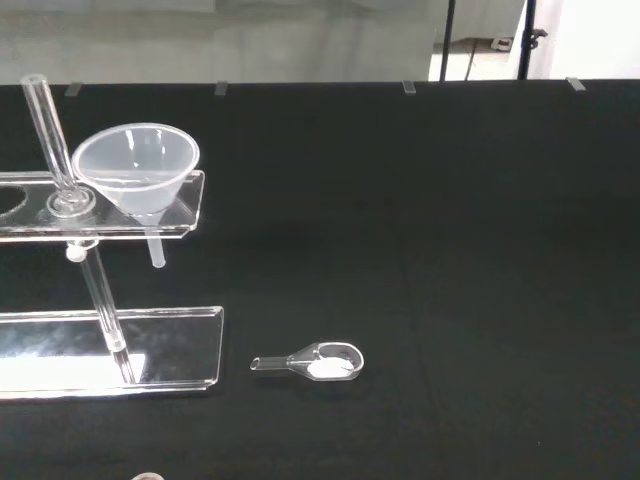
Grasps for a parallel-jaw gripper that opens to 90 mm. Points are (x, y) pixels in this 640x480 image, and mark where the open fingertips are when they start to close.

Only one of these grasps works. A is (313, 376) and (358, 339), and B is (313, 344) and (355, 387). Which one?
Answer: B

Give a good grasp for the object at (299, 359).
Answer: [[321, 387], [331, 335]]

